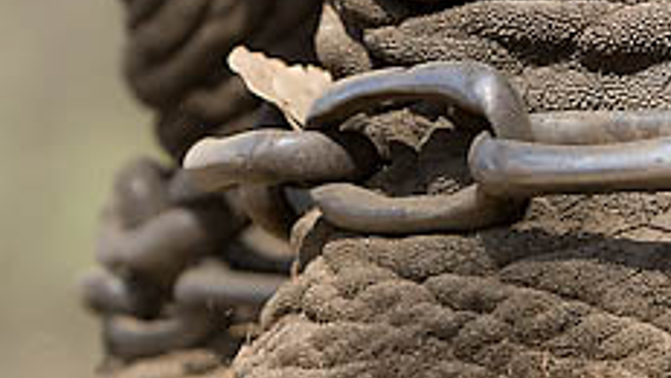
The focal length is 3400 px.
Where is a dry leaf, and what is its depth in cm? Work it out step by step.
Pixel: (280, 82)
Edges: (228, 59), (318, 97)
Size in the image = √((318 - 228)² + (97 - 59)²) = 98 px
Actual size ≈ 3.6 cm
Distance from the camera = focal length · actual size / size in the image = 3400 · 3.6 / 98 = 124.9 cm
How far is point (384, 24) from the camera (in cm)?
120.2
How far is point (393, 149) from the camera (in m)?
1.18
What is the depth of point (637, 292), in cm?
112.5
